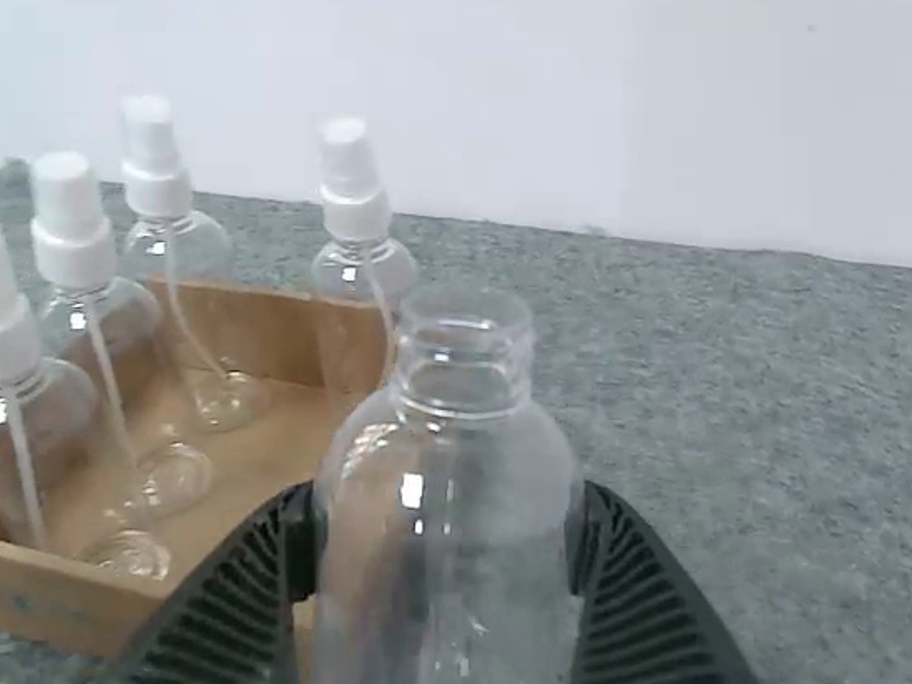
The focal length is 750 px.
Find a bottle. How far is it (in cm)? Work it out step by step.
Pixel: (449, 495)
Edge pixels: (317, 517), (581, 519)
Apparent span = √((581 − 317)² + (519 − 517)²) = 264 px
True span ≈ 4.2 cm
Depth = focal length × true span ÷ apparent span = 750 × 4.2 ÷ 264 = 11.9 cm
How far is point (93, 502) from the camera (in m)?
0.309
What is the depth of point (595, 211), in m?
0.470
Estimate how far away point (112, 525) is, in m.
0.300
